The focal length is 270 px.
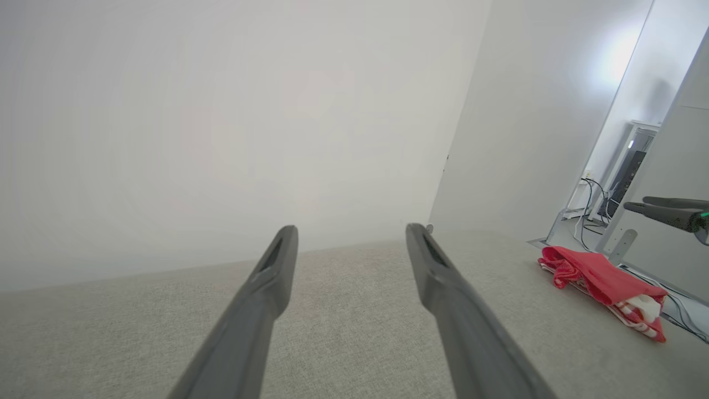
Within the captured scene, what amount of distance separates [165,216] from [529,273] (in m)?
0.61

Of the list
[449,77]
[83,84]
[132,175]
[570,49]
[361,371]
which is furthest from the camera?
[570,49]

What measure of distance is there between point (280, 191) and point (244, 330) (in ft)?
1.55

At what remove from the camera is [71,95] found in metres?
0.32

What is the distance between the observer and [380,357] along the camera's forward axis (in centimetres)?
24.5

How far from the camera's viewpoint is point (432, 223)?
0.90 m

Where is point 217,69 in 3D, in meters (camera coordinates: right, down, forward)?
(-0.199, -0.207, 0.384)

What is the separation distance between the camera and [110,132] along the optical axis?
35.2cm

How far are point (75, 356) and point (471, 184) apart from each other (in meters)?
0.98

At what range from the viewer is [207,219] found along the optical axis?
0.47 metres

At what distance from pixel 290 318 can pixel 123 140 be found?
1.126 ft

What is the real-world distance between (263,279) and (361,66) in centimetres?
50.4

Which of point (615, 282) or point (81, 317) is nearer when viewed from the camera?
point (81, 317)

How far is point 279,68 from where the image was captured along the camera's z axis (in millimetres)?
424

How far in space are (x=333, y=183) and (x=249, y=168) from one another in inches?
6.71

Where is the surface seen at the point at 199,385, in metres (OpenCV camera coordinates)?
(-0.030, 0.033, 0.050)

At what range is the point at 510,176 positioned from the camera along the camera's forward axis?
3.449 feet

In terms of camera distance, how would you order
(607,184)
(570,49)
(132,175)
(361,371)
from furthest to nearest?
(607,184)
(570,49)
(132,175)
(361,371)

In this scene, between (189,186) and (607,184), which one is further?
(607,184)

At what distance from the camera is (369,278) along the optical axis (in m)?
0.36

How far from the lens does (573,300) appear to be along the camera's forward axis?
38.9 centimetres

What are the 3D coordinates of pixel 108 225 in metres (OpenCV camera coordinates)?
(-0.374, 0.021, 0.396)

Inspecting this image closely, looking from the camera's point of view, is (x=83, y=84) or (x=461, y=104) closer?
(x=83, y=84)
